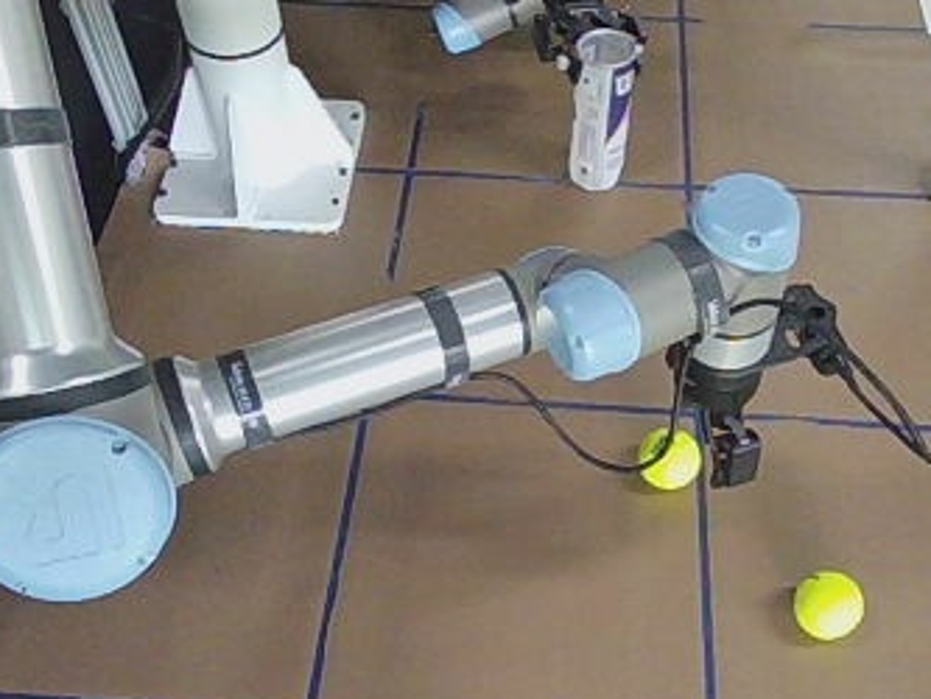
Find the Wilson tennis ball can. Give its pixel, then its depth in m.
(608, 57), 1.345 m
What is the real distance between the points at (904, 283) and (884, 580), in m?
0.45
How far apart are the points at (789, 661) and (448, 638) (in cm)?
35.0
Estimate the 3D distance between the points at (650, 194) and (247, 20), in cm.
57.9
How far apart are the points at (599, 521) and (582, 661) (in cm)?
16.6
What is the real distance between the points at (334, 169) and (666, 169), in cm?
47.5
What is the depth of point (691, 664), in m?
1.05
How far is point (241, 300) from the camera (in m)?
1.34
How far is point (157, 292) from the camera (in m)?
1.35
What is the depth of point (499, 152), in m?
1.50
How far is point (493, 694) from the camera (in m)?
1.03
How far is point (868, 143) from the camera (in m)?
1.51
